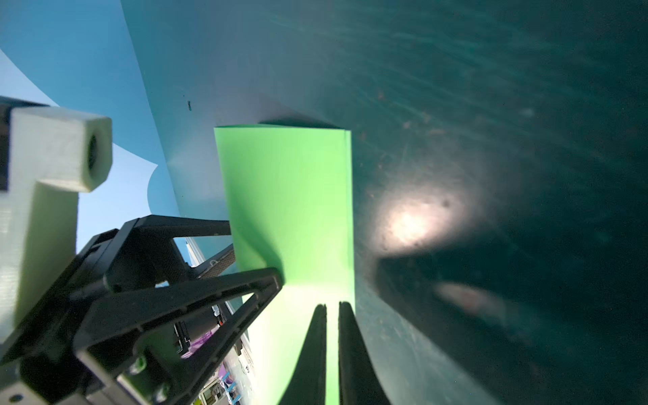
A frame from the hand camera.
Measured from the camera, the spot at pixel (356, 340) is 7.2 centimeters away.
The distance from the spot at pixel (258, 207) to the spot at pixel (490, 258) is 10.4 centimeters.
From the look of it, the spot at pixel (139, 167) is 56.7 centimeters from the camera.
The range from the camera to the spot at pixel (258, 207) is 12.5 centimeters.
The camera sees the spot at pixel (258, 211) at a depth of 12.6 centimeters.
